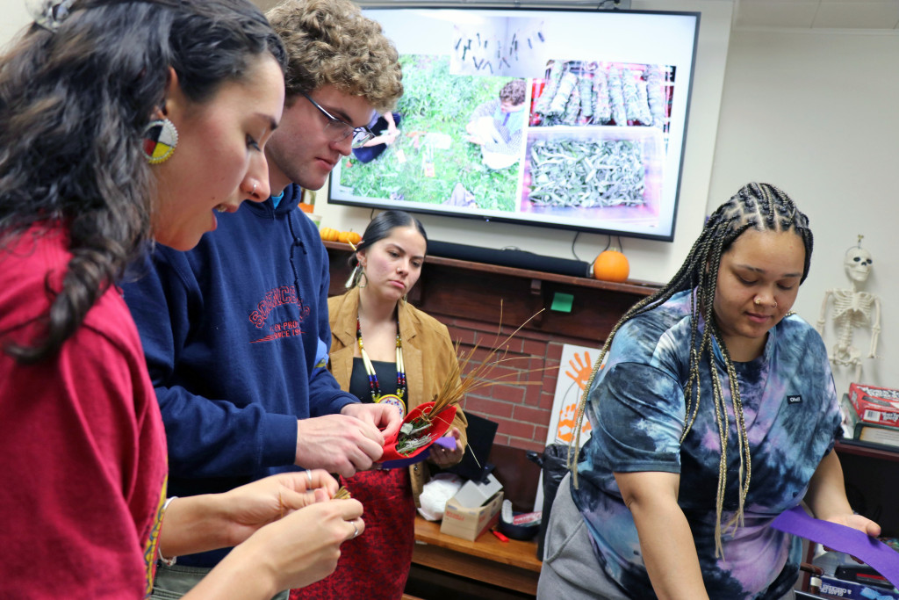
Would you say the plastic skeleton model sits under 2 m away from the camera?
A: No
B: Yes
A: No
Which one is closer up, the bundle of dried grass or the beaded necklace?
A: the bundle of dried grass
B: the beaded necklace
A: the bundle of dried grass
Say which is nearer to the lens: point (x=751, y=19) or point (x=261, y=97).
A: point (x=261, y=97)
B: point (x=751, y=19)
A: point (x=261, y=97)
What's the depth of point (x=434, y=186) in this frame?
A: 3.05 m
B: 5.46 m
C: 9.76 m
A: 3.05 m
